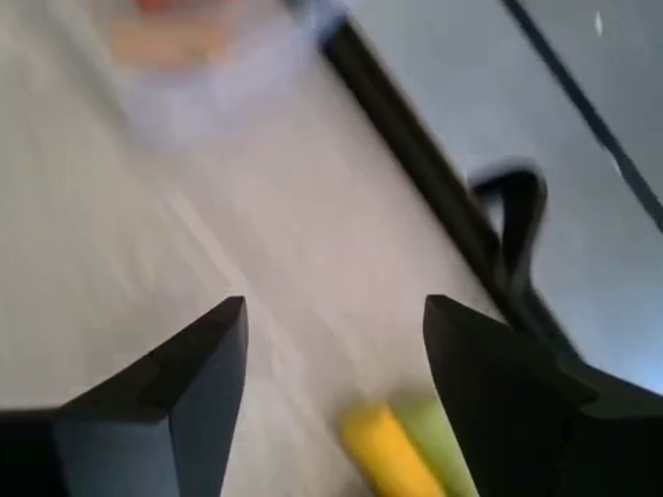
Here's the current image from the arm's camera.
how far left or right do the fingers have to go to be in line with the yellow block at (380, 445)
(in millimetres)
right 36
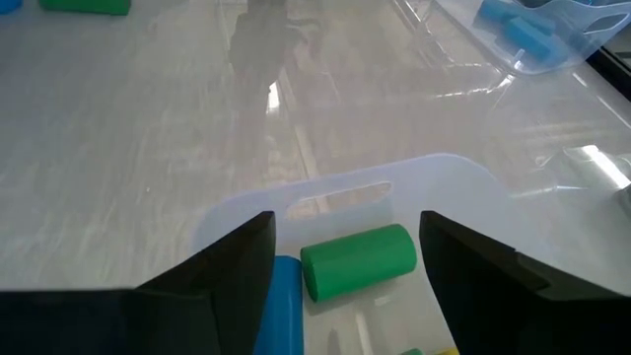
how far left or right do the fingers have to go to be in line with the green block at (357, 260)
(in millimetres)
right 12
